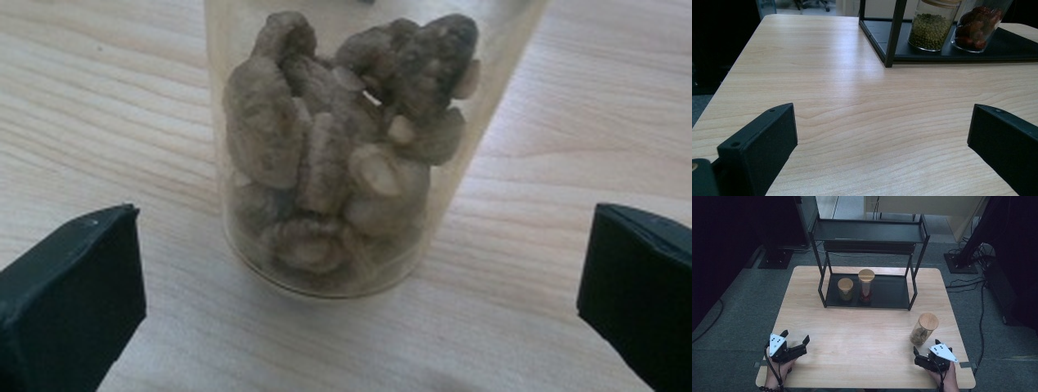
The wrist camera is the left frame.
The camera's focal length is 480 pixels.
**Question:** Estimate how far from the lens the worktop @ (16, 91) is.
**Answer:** Its depth is about 6.4 inches.

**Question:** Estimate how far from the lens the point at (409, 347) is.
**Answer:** Its depth is about 4.9 inches.

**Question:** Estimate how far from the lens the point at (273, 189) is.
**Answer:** Its depth is about 4.2 inches.

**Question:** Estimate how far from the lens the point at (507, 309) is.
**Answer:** Its depth is about 5.4 inches.

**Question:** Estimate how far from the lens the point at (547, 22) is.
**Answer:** Its depth is about 9.8 inches.

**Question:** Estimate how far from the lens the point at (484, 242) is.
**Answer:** Its depth is about 5.9 inches.

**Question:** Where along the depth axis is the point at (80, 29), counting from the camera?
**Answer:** Approximately 7.5 inches.

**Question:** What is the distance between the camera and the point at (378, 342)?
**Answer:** It's 4.9 inches away.

